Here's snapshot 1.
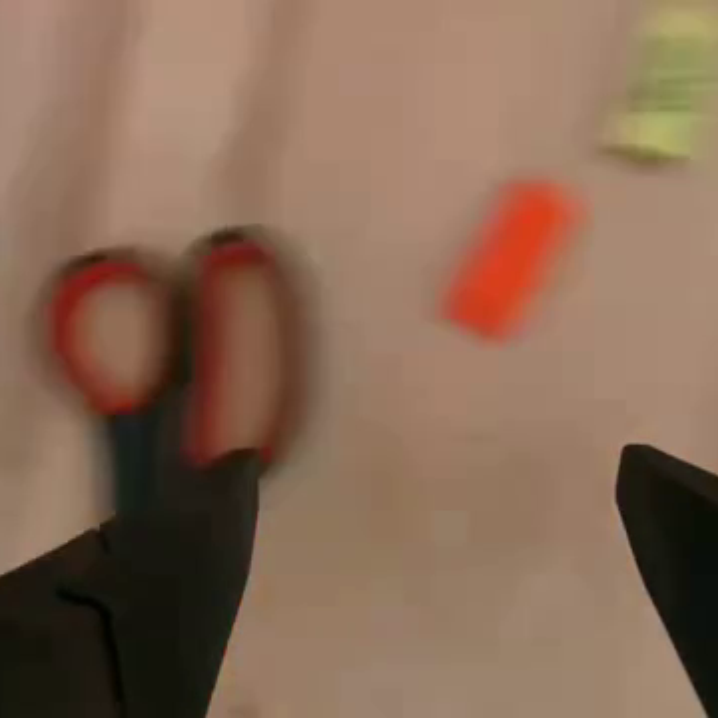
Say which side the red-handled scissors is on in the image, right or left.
Left

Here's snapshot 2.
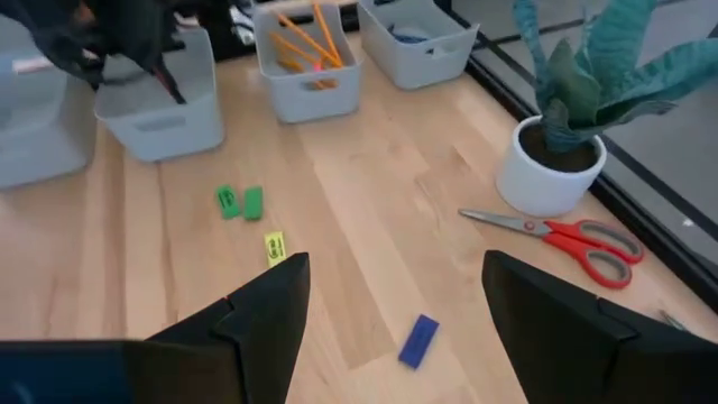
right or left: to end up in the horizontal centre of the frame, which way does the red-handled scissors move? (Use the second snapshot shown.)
Left

